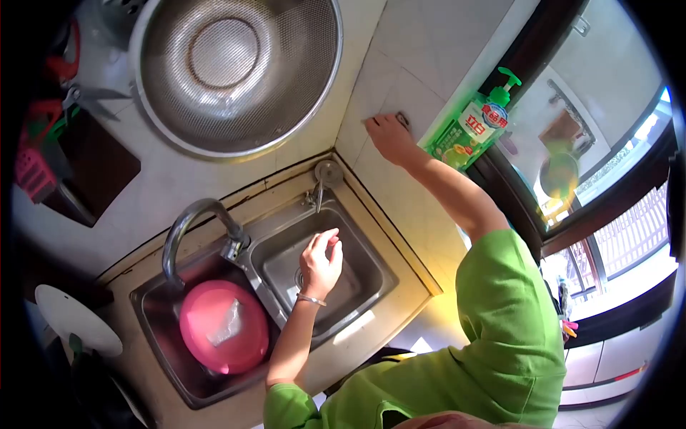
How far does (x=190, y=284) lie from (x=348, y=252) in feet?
1.742

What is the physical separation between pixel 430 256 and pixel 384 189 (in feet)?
0.717

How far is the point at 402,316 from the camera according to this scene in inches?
20.37

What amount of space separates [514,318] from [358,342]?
427 mm

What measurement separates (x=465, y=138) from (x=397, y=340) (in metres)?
1.059

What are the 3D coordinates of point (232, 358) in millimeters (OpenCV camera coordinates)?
(-342, 445, 469)

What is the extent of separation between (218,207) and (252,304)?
1.232ft

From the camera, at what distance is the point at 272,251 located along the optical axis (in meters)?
0.759

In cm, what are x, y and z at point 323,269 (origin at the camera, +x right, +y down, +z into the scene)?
(-4.3, 10.5, 36.0)

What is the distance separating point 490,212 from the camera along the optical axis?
0.265 metres

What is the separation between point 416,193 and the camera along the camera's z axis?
1.716 feet

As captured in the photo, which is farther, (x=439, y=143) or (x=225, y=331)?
(x=225, y=331)

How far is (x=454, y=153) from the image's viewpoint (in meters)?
0.405

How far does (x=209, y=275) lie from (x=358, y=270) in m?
0.490

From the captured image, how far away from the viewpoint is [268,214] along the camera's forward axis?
1.912 feet

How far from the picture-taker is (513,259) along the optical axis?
191 mm

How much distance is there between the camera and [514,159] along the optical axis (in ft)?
3.354

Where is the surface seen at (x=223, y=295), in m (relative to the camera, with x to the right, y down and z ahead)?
(-0.385, 0.269, 0.559)

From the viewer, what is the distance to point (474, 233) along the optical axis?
0.279 metres
